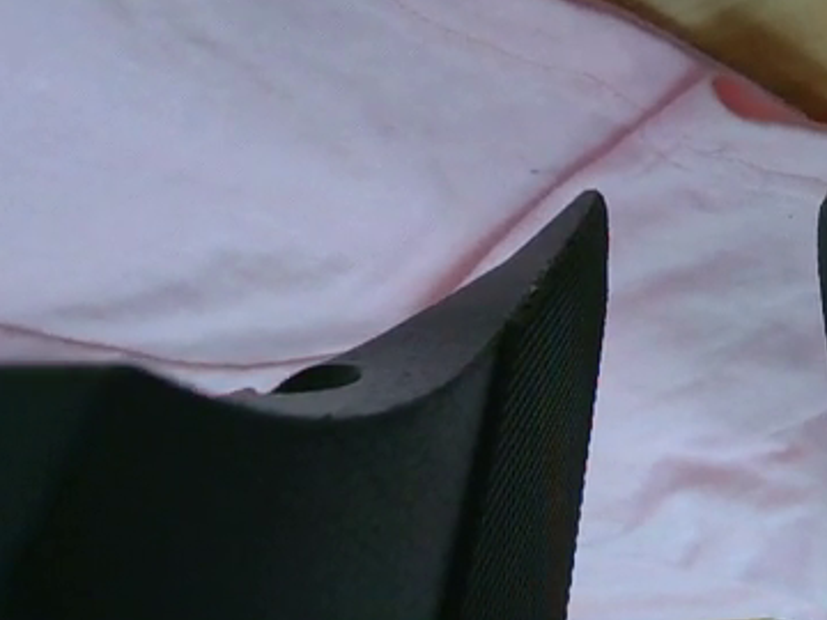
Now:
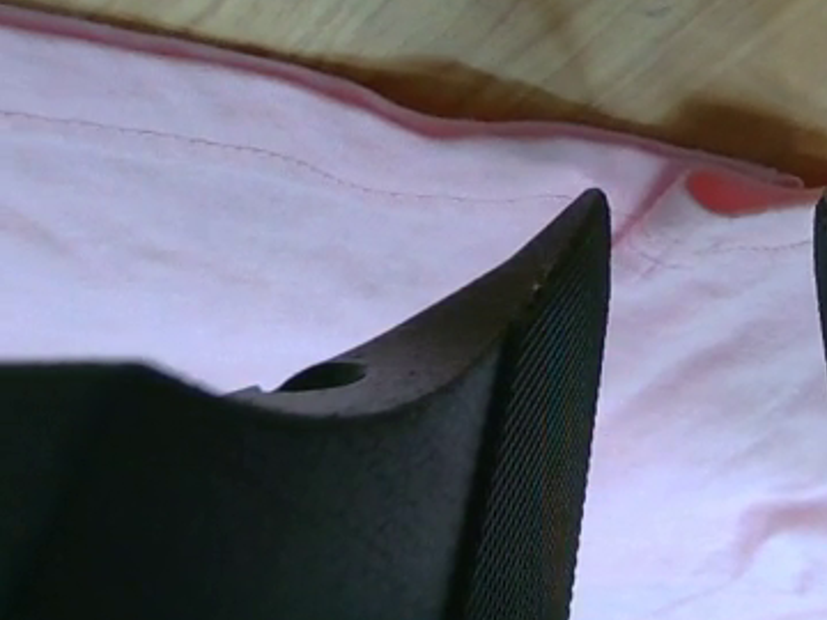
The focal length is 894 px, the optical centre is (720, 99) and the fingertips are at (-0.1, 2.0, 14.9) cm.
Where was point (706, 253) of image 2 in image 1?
[708, 157]
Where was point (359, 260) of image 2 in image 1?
[386, 97]
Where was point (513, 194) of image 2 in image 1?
[552, 60]
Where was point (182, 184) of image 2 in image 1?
out of view
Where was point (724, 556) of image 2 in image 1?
[624, 505]
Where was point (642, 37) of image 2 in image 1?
out of view
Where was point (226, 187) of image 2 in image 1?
out of view
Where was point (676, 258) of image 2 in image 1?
[680, 155]
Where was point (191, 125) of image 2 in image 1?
out of view
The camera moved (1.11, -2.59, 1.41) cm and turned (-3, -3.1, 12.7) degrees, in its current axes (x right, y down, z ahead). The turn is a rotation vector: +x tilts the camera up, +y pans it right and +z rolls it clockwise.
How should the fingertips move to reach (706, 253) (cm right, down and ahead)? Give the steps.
Same point in image 1: (708, 157)
Lens distortion: small
Corrected for the turn = (708, 157) rotated by (3, 3.1, -12.7) degrees = (764, 106)
Shift in y = 106 - 253 = -147 px
Pixels from centre = 106 - 99 = 7 px
Depth = (focal length * move down - pixels from centre * move ahead) / shift = (894 * (-2.59) - 7 * 1.41) / (-147) = (-2315.46 - 9.87) / (-147) = -2325.33 / (-147) = 15.8 cm
Right of the camera = (x - centre x) * depth / focal length = (706 - 720) * 15.8 / 894 = -0.2 cm
Down from the camera = (y - centre y) * depth / focal length = (253 - 99) * 15.8 / 894 = 2.7 cm
Offset = (right, down, depth) - fingertips = (-0.2, 2.7, 15.8) - (-0.1, 2.0, 14.9) = (-0.1, 0.7, 0.9) cm
Between the fingers? maybe
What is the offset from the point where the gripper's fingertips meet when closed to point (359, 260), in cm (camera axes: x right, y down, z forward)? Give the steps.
Same point in image 1: (386, 97)
Lens distortion: small
Corrected for the turn = (386, 97) rotated by (3, 3.1, -12.7) degrees = (442, 118)
Shift in y = 118 - 260 = -142 px
Pixels from centre = 118 - 99 = 19 px
Depth = (focal length * move down - pixels from centre * move ahead) / shift = (894 * (-2.59) - 19 * 1.41) / (-142) = (-2315.46 - 26.79) / (-142) = -2342.25 / (-142) = 16.5 cm
Right of the camera = (x - centre x) * depth / focal length = (359 - 720) * 16.5 / 894 = -6.7 cm
Down from the camera = (y - centre y) * depth / focal length = (260 - 99) * 16.5 / 894 = 3.0 cm
Offset = (right, down, depth) - fingertips = (-6.7, 3.0, 16.5) - (-0.1, 2.0, 14.9) = (-6.6, 1.0, 1.6) cm
Between the fingers? no
